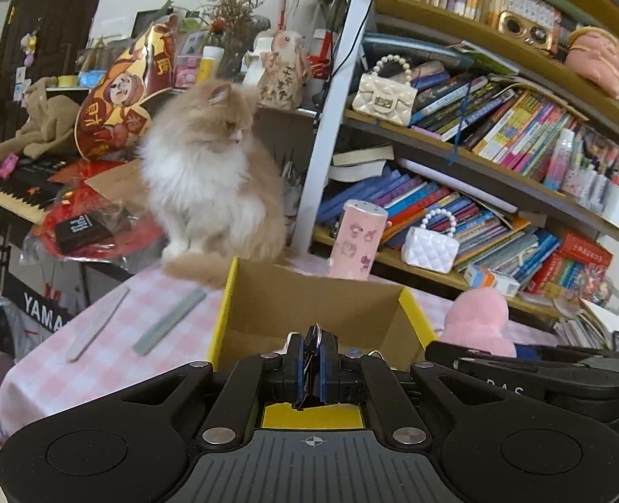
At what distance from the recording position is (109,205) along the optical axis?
58.3 cm

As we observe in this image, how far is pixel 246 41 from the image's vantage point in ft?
2.35

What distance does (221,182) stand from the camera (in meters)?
0.50

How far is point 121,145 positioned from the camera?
0.75 m

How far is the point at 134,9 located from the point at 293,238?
115.1cm

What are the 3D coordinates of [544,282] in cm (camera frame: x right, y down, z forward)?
(64.3, 8.0, 71.8)

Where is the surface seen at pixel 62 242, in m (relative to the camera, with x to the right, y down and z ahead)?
(-0.452, -0.020, 0.468)

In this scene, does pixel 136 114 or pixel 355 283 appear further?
pixel 136 114

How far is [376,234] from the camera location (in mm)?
592

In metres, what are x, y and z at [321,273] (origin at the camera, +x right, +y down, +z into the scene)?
(0.026, 0.045, 0.670)

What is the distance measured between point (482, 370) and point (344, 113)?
611 millimetres

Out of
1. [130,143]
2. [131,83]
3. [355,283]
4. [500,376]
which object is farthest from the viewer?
[130,143]

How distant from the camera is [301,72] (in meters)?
0.64

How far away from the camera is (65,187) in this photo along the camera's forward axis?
2.099 ft

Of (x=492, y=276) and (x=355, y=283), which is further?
(x=492, y=276)

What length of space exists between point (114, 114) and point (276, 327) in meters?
0.70

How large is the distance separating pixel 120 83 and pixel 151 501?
3.034 feet

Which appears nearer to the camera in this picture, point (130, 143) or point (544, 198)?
point (544, 198)

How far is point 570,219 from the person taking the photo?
2.396 feet

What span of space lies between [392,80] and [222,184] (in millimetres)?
405

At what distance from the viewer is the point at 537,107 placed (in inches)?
22.80

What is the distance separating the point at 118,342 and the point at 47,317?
781 millimetres

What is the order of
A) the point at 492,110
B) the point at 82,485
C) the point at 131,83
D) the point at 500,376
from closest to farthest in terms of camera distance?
the point at 82,485 < the point at 500,376 < the point at 492,110 < the point at 131,83
